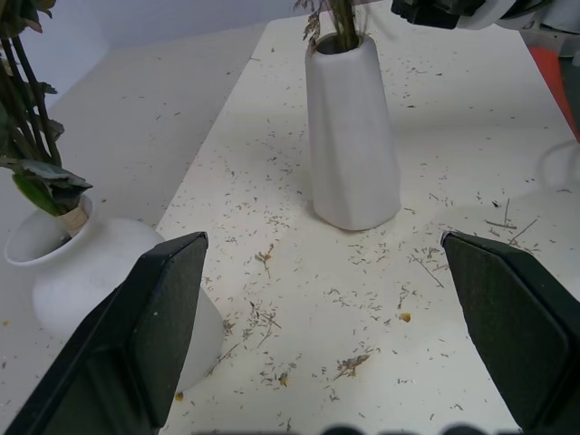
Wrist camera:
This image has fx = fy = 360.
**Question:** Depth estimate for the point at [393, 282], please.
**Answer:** 25.9 centimeters

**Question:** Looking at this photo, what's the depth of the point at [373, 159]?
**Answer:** 24.9 centimeters

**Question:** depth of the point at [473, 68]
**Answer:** 42.5 centimeters

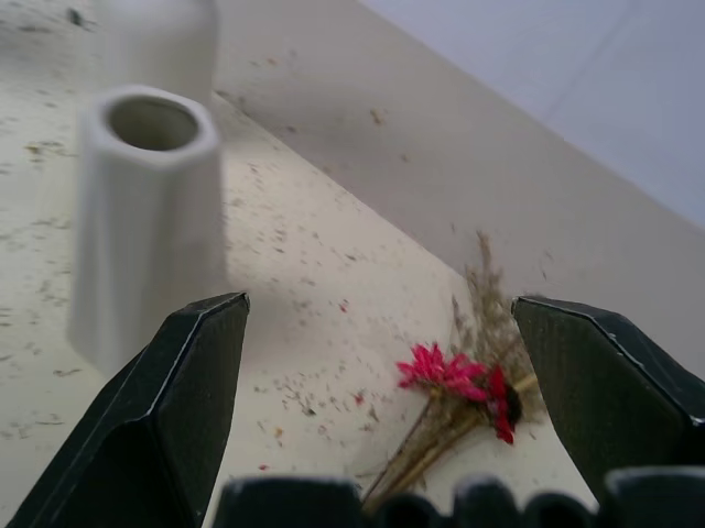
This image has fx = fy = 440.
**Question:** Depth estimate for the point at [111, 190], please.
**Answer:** 13.6 centimeters

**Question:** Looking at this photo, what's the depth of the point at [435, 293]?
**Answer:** 34.3 centimeters

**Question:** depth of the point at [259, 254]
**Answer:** 30.4 centimeters

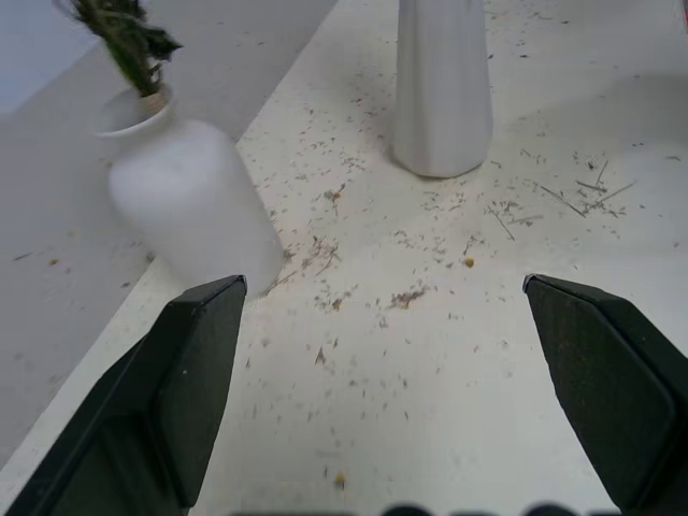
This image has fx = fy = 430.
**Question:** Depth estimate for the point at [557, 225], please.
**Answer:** 27.9 centimeters

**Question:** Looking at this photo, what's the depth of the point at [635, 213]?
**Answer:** 27.2 centimeters

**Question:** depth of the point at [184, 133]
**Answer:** 21.9 centimeters

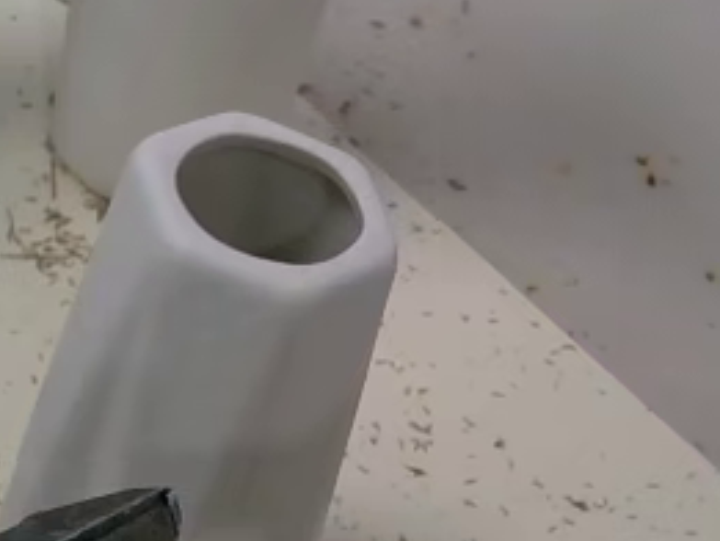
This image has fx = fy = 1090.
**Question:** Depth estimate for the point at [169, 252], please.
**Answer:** 15.8 centimeters

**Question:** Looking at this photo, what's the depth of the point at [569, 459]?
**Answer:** 35.5 centimeters

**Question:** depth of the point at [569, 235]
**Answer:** 44.9 centimeters

